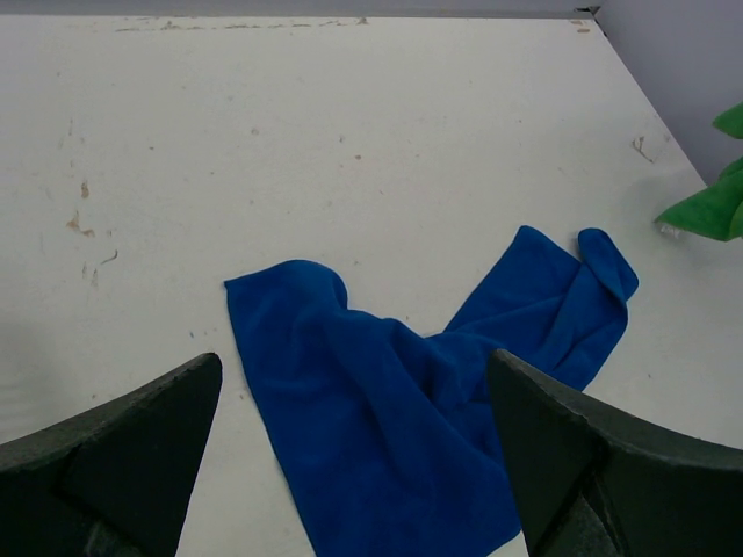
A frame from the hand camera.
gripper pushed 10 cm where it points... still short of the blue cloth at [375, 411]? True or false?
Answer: false
